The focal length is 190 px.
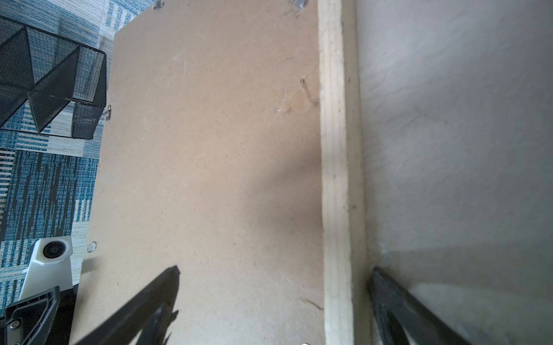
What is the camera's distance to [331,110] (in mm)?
99

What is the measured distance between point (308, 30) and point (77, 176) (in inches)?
35.72

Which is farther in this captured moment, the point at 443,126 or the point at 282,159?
the point at 282,159

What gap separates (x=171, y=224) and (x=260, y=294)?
0.318ft

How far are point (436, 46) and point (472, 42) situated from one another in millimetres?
12

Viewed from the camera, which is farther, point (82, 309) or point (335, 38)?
point (82, 309)

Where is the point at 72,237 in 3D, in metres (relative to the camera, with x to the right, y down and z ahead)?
(-0.672, 0.209, 0.647)

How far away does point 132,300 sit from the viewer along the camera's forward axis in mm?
72

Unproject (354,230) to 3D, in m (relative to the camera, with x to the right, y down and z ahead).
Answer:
(0.039, 0.027, 0.093)

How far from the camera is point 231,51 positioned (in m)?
0.153

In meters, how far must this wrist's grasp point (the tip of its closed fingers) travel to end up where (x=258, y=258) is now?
0.027

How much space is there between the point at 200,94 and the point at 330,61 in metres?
0.114

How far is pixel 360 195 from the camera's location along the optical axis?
0.100 metres

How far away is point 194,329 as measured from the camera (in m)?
0.140

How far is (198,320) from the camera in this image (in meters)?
0.139

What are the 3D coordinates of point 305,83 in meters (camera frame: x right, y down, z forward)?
(0.019, -0.049, 0.115)

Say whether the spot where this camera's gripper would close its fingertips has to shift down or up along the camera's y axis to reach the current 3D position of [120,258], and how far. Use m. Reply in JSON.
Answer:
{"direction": "down", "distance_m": 0.034}

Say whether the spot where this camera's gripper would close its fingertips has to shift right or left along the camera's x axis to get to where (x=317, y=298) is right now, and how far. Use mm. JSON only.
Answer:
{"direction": "right", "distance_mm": 23}

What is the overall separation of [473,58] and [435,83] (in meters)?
0.014

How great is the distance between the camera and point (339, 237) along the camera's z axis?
3.57 inches

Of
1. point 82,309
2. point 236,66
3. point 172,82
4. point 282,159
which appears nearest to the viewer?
point 282,159

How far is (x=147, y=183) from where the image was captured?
19.4 cm

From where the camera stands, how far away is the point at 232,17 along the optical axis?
0.158 m

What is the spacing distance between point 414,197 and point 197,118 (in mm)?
159

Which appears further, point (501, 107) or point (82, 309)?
point (82, 309)

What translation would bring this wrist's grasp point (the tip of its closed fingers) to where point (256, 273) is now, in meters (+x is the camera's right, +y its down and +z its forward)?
(-0.010, 0.009, 0.025)

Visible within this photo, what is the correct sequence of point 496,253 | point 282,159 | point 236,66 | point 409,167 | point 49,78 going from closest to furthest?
point 496,253 → point 409,167 → point 282,159 → point 236,66 → point 49,78
